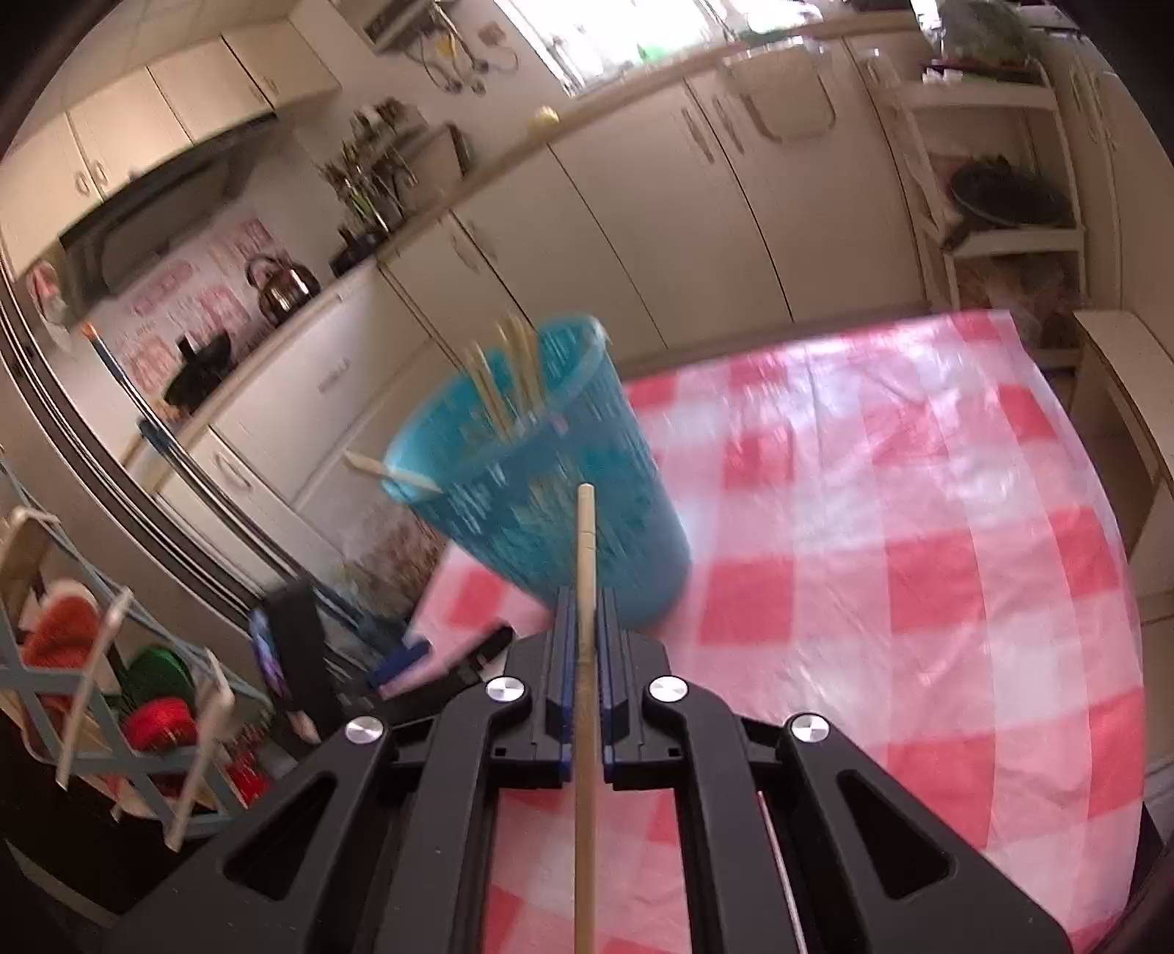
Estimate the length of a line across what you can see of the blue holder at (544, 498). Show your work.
Actual size ~ 11.6 cm
Edges: (443, 534), (650, 453)
Size in the image = sqrt((650 - 443)**2 + (534 - 453)**2) = 222 px
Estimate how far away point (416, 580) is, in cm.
108.2
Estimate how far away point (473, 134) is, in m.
1.30
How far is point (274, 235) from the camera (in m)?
1.37
